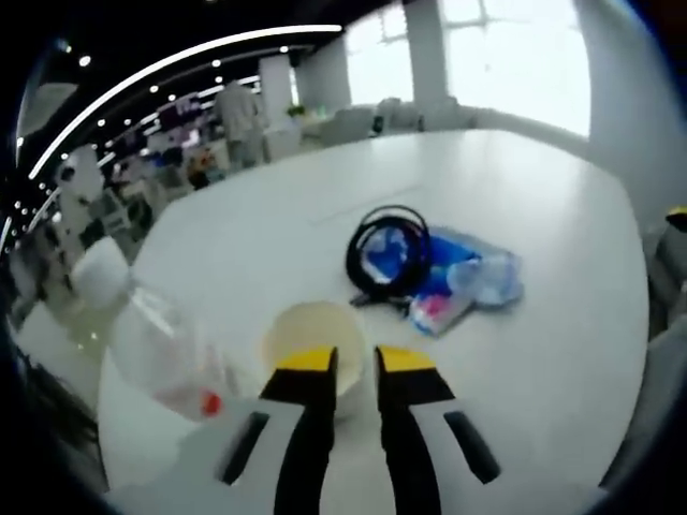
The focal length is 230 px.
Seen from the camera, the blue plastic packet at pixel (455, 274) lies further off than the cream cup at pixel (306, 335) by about 7.3 centimeters.
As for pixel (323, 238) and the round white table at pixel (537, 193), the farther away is the round white table at pixel (537, 193).
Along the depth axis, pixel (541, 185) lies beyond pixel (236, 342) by 26.5 centimeters.
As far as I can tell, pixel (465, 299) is 20.3 centimeters from the camera.
